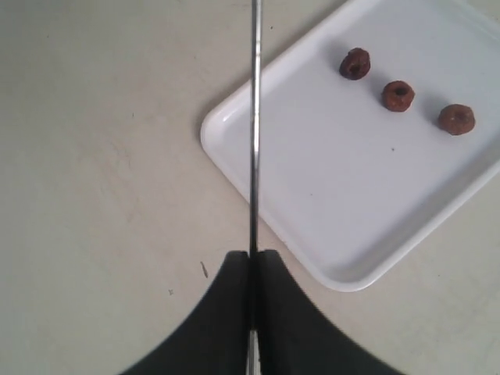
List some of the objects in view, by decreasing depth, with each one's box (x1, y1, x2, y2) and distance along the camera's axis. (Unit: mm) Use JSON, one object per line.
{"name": "dried red berry", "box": [339, 48, 371, 80], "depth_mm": 329}
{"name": "white plastic tray", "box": [202, 0, 500, 291], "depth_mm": 316}
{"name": "dried red berry", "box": [382, 80, 415, 112], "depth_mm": 313}
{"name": "dried red berry", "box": [438, 104, 476, 136], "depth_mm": 299}

